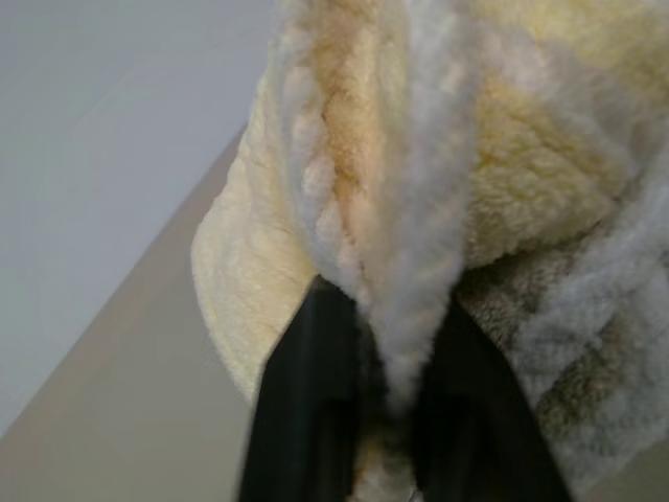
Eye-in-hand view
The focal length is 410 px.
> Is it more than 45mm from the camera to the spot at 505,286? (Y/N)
Y.
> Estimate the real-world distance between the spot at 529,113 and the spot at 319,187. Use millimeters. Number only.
34
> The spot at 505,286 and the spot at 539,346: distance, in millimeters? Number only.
12
